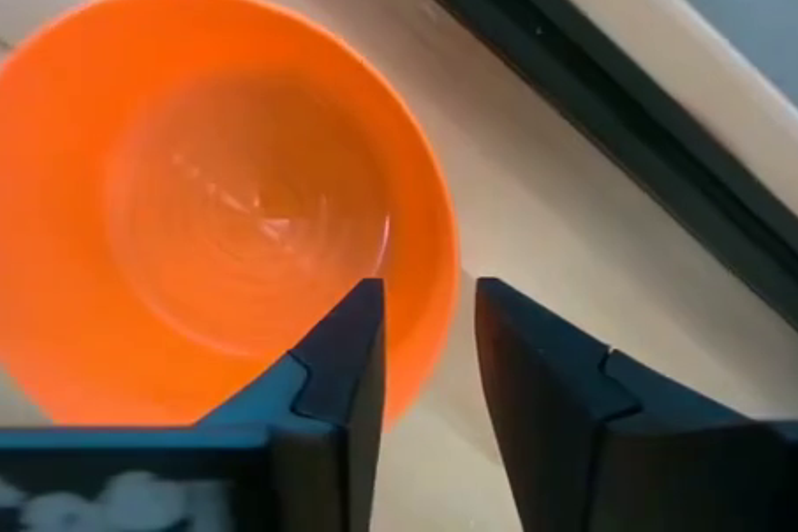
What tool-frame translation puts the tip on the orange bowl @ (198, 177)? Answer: 6.8 cm to the left, 0.5 cm up and 7.1 cm forward, gripper frame.
